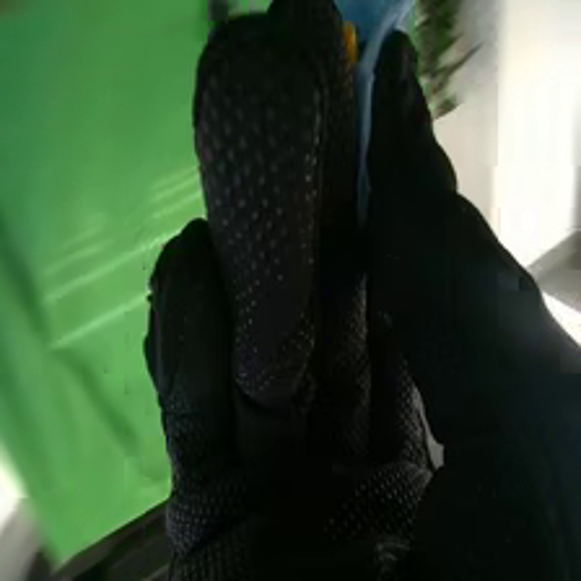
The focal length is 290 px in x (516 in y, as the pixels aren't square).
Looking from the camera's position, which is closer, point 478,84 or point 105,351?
point 105,351

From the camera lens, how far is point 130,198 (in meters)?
1.119

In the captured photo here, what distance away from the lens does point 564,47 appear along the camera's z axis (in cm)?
228.7

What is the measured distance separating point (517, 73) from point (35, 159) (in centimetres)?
303.2

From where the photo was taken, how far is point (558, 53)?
2291 mm

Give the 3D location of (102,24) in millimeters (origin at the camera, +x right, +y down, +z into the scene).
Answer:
(-642, -500, 977)

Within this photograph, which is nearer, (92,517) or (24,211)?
(24,211)

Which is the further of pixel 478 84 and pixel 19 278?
pixel 478 84

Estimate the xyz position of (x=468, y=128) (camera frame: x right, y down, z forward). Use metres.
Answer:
(1.466, -0.757, 2.439)

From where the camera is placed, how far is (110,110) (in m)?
1.035

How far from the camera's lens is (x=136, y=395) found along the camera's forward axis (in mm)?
1302

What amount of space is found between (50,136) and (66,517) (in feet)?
3.074

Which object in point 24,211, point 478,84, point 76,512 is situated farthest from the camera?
point 478,84

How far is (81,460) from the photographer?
1.275 m

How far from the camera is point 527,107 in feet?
7.694

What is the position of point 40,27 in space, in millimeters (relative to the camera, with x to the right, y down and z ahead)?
(-821, -477, 945)

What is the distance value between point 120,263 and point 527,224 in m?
3.136

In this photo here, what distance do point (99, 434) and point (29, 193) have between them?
612 millimetres

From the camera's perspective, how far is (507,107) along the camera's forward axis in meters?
2.324

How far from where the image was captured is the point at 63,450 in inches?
49.03

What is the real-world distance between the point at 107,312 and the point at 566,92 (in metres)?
3.367

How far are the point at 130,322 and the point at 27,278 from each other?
0.354 metres

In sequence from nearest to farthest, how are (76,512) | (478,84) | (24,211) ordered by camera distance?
(24,211), (76,512), (478,84)
